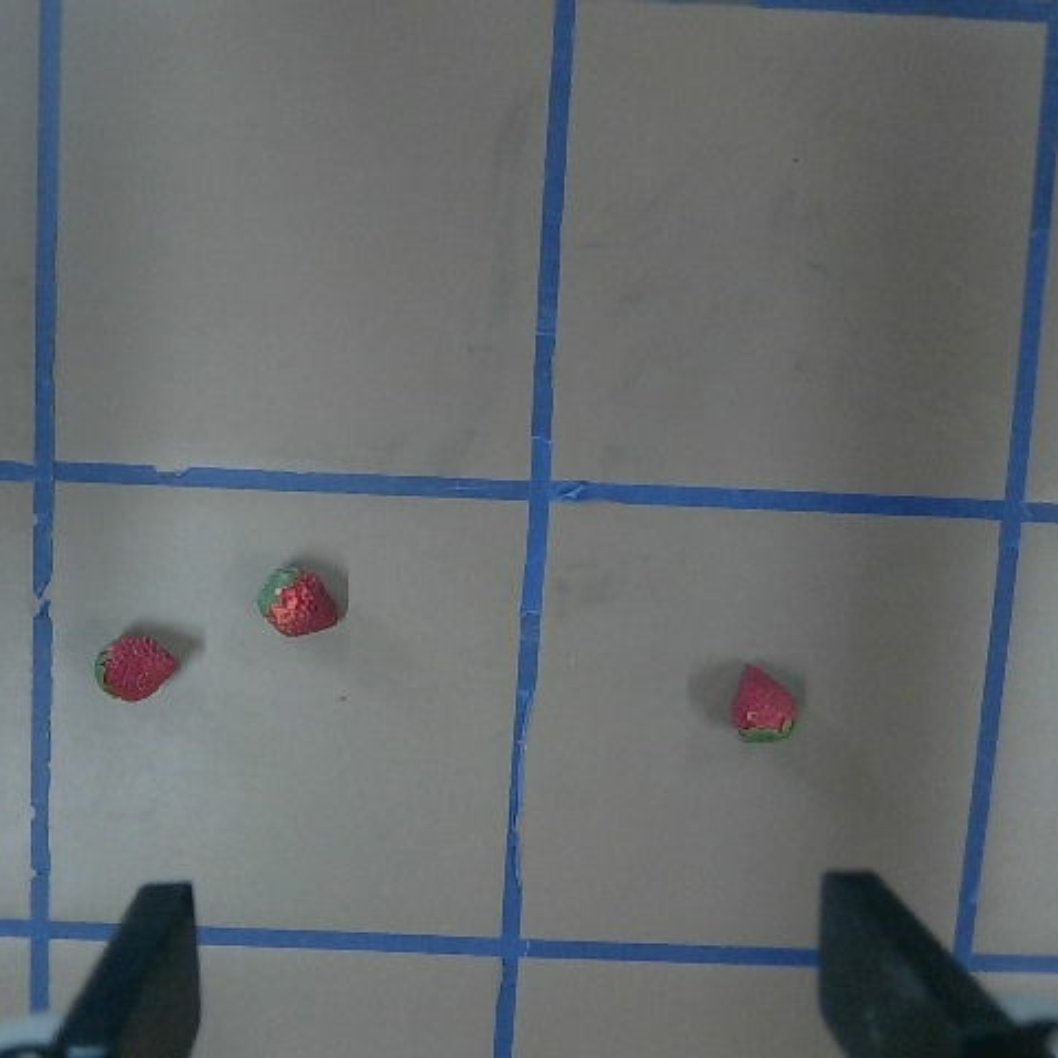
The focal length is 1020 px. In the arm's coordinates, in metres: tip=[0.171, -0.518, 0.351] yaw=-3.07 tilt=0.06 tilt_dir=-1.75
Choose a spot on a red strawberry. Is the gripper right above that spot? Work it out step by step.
Red strawberry: at (135, 666)
Spot straight below the gripper: (445, 618)
Offset right in the picture ≈ -0.147 m
Offset up in the picture ≈ -0.015 m
Picture right, in the arm's axes = (cos(yaw), sin(yaw)) = (cos(-3.07), sin(-3.07)) = (-0.997, -0.072)
Picture up, in the arm's axes = (-sin(yaw), cos(yaw)) = (0.072, -0.997)
Move = offset right × picture right + offset up × picture up = -0.147 × (-0.997, -0.072) + (-0.015) × (0.072, -0.997) = (0.145, 0.026) m
Target = tip + move = (0.171, -0.518) + (0.145, 0.026) = (0.316, -0.492) m
Length of the move = √(0.145² + 0.026²) = 0.147 m
Lined up (within 0.02 m)? 0.147 ≥ 0.02, so no
